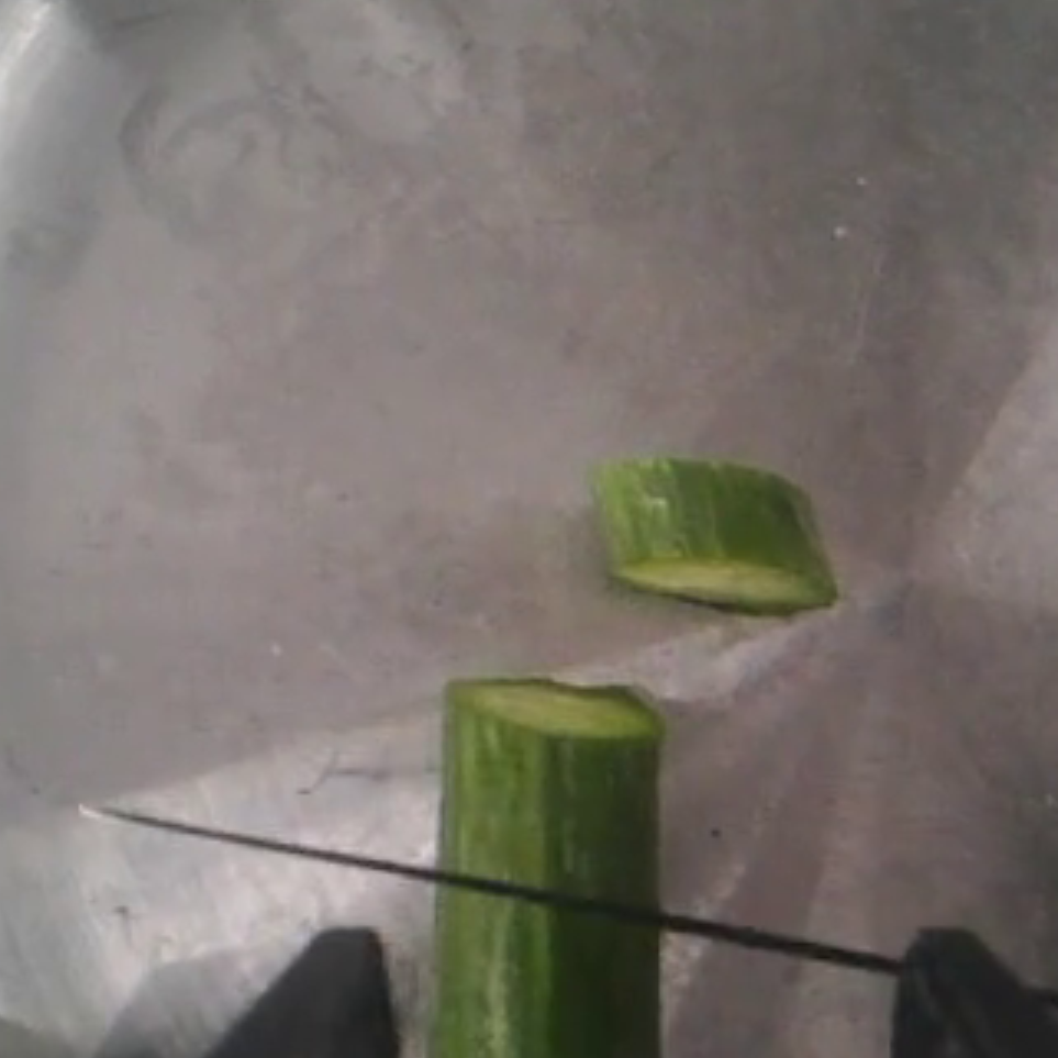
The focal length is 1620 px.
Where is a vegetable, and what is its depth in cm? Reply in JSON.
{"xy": [703, 532], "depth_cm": 18.0}
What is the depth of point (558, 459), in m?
0.20
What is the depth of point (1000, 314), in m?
0.21
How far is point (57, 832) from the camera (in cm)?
18.4
